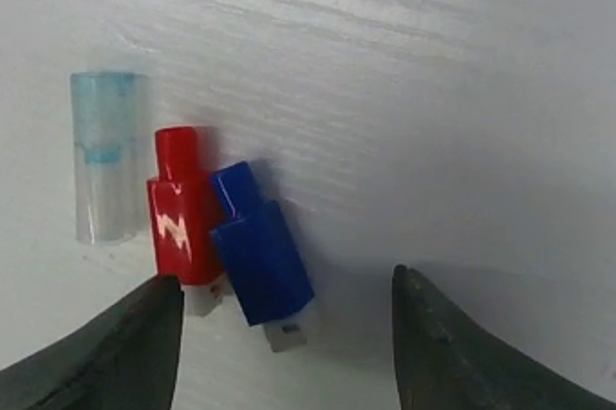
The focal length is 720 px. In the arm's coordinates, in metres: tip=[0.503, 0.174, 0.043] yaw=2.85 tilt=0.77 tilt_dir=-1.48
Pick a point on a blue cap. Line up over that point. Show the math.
Blue cap: pixel (259, 260)
Spot straight below the gripper: (285, 286)
Offset right in the picture ~ -0.005 m
Offset up in the picture ~ 0.006 m
Picture right, in the arm's axes = (cos(yaw), sin(yaw)) = (cos(2.85), sin(2.85)) = (-0.958, 0.287)
Picture up, in the arm's axes = (-sin(yaw), cos(yaw)) = (-0.287, -0.958)
Move = offset right * picture right + offset up * picture up = -0.005 * (-0.958, 0.287) + 0.006 * (-0.287, -0.958) = (0.003, -0.007) m
Goal = tip + move = (0.503, 0.174) + (0.003, -0.007) = (0.506, 0.167) m
Distance to move = sqrt(0.003**2 + (-0.007)**2) = 0.008 m
Lined up before the move (within 0.02 m)? 0.008 < 0.02, so yes
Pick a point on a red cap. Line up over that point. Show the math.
Red cap: pixel (185, 223)
Spot straight below the gripper: (285, 286)
Offset right in the picture ~ -0.022 m
Offset up in the picture ~ 0.013 m
Picture right, in the arm's axes = (cos(yaw), sin(yaw)) = (cos(2.85), sin(2.85)) = (-0.958, 0.287)
Picture up, in the arm's axes = (-sin(yaw), cos(yaw)) = (-0.287, -0.958)
Move = offset right * picture right + offset up * picture up = -0.022 * (-0.958, 0.287) + 0.013 * (-0.287, -0.958) = (0.017, -0.019) m
Goal = tip + move = (0.503, 0.174) + (0.017, -0.019) = (0.520, 0.155) m
Distance to move = sqrt(0.017**2 + (-0.019)**2) = 0.025 m
Lined up before the move (within 0.02 m)? 0.025 >= 0.02, so no
